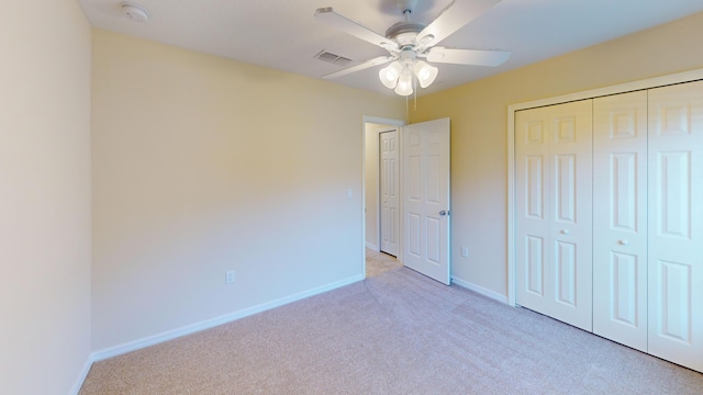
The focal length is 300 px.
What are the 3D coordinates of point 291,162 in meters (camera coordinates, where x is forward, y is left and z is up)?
(3.06, 0.62, 0.36)

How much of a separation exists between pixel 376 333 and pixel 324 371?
2.02ft

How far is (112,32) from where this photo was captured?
211 cm

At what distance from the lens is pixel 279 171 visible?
9.77 feet

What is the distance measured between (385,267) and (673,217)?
9.51 ft

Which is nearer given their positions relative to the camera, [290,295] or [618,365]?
[618,365]

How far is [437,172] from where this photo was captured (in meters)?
3.60

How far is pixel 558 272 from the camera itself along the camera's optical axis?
8.73 ft

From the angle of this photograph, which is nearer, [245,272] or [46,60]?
[46,60]

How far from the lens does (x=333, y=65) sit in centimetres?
276

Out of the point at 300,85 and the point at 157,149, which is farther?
the point at 300,85

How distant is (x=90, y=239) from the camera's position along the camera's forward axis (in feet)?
6.82

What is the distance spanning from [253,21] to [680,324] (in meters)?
3.57

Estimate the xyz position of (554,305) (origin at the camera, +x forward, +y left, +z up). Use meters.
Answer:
(2.68, -1.84, -0.98)

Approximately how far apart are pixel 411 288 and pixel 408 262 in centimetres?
68

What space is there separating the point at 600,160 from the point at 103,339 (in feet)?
13.2

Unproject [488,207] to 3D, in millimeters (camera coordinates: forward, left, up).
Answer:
(3186, -1472, -112)

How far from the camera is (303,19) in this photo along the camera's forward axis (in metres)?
1.95

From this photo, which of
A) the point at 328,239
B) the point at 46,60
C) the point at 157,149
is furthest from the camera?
the point at 328,239

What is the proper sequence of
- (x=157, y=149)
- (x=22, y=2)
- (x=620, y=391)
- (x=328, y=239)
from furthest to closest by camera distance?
(x=328, y=239), (x=157, y=149), (x=620, y=391), (x=22, y=2)

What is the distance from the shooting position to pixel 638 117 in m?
2.15

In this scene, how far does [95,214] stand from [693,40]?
4.19 meters

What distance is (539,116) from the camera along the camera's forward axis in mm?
2711
